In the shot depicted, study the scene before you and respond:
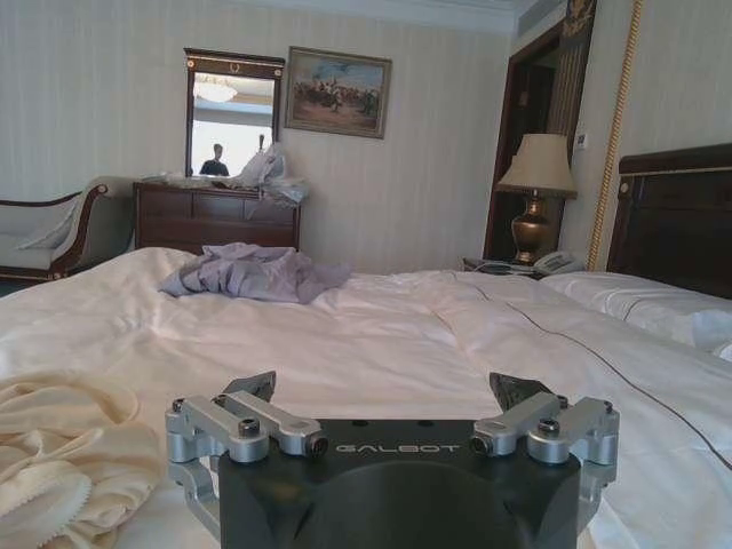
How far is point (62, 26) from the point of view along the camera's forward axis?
3.293 metres

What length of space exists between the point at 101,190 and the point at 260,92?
1.395m

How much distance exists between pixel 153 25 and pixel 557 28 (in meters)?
2.874

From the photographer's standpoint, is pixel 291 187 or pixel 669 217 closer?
pixel 669 217

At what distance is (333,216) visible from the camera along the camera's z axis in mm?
3726

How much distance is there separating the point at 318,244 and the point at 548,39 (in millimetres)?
2212

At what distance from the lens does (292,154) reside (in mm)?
3604

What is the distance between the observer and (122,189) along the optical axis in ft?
9.838

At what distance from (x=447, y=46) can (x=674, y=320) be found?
303.2cm

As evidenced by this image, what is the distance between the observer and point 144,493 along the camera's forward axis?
399mm

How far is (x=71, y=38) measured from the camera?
10.866ft

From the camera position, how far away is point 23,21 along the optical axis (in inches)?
128.54

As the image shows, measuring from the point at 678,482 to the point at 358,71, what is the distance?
3581 mm

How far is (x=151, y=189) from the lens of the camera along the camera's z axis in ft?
10.130

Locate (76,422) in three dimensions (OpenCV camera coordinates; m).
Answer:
(-0.268, 0.137, 0.417)

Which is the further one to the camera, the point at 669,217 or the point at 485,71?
the point at 485,71

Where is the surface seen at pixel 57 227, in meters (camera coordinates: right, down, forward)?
(-1.990, -0.332, 2.918)

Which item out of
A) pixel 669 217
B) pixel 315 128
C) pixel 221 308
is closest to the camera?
pixel 221 308

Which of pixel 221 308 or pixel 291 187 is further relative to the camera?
pixel 291 187

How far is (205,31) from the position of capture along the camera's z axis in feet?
11.094

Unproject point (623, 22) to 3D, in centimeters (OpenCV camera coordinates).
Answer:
(129.9, -126.2, 219.3)

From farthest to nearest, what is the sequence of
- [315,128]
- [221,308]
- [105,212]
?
[315,128] > [105,212] > [221,308]

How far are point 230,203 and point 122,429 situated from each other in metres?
2.912
